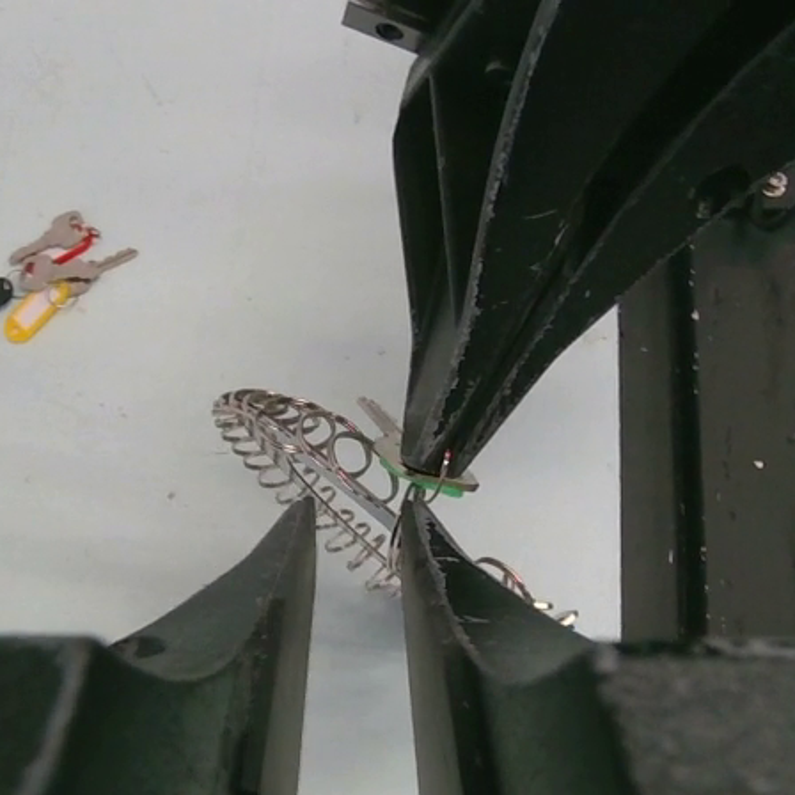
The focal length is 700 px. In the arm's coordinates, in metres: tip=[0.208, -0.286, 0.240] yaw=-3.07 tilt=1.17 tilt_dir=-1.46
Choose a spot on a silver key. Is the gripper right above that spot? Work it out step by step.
Silver key: at (68, 229)
Where the gripper would land: (397, 587)
Gap right in the picture ≈ -0.204 m
Gap up in the picture ≈ 0.222 m
Picture right, in the arm's axes = (cos(yaw), sin(yaw)) = (cos(-3.07), sin(-3.07)) = (-0.997, -0.072)
Picture up, in the arm's axes = (-sin(yaw), cos(yaw)) = (0.072, -0.997)
Move = gap right · picture right + gap up · picture up = -0.204 · (-0.997, -0.072) + 0.222 · (0.072, -0.997) = (0.219, -0.207) m
New position = tip + move = (0.208, -0.286) + (0.219, -0.207) = (0.427, -0.493) m
Distance to move = √(0.219² + (-0.207)²) = 0.301 m
Lined up (within 0.02 m)? 0.301 ≥ 0.02, so no
